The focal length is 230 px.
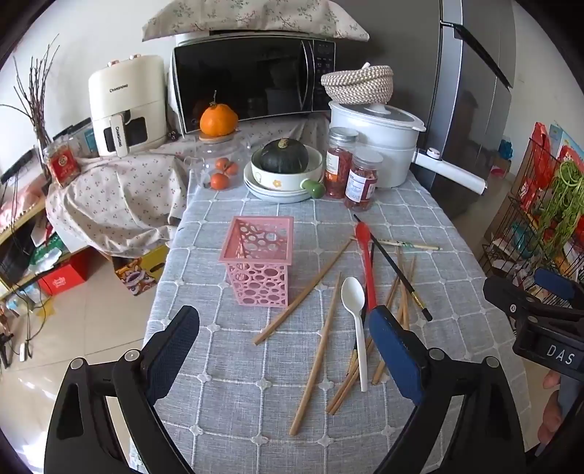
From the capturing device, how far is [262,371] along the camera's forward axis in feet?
0.768

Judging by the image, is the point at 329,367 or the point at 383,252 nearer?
the point at 329,367

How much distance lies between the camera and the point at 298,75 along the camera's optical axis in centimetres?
50.3

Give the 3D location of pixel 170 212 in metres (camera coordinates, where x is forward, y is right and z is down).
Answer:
(0.597, -0.340, -0.099)

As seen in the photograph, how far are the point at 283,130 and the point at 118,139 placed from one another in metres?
0.486

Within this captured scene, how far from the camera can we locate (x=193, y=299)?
0.304m

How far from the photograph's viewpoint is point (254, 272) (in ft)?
0.806

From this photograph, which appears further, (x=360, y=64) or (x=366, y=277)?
(x=360, y=64)

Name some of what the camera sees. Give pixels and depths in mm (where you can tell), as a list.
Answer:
- white spoon (356, 321): 265 mm
- microwave (251, 80): 466 mm
- red spoon (367, 263): 334 mm
- air fryer (126, 105): 381 mm
- grey checked tablecloth (233, 393): 212 mm
- pink perforated utensil holder (258, 258)

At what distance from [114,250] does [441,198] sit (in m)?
1.131

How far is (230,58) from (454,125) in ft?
2.081

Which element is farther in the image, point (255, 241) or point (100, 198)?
point (100, 198)

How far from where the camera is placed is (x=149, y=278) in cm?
64.4

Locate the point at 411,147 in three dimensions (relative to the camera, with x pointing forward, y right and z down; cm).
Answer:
(41.8, 28.8, -22.5)

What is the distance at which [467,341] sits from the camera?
0.230m

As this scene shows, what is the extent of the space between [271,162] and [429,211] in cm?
37.9

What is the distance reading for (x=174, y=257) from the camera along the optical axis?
355 millimetres

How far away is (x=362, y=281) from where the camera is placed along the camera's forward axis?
327mm
